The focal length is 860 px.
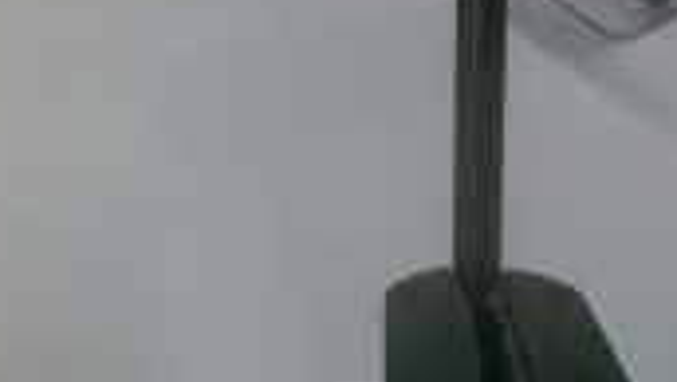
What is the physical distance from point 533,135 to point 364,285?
64 millimetres

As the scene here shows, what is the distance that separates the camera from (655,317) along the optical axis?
183 mm

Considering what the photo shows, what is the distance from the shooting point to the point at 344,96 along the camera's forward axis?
25.7cm

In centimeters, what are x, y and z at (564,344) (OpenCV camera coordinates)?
(2.3, 1.5, 8.3)

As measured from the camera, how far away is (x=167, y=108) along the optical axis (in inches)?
10.59

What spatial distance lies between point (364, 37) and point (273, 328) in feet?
0.36

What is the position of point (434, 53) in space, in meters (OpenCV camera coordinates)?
(0.030, -0.041, 0.262)

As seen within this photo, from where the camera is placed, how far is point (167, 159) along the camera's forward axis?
0.25 meters

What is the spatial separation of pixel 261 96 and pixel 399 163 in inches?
2.15

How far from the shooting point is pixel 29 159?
26.5 centimetres

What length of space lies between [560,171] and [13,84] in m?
0.18

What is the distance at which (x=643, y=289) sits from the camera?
18.8 centimetres

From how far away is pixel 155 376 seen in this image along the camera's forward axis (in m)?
0.20

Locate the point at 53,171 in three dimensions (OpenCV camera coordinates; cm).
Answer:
(-8.3, -0.5, 25.9)

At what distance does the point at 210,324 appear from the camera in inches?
8.14

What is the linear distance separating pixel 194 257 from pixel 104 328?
0.03 metres

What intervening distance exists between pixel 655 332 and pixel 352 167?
9.3 centimetres

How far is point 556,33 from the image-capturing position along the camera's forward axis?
258mm
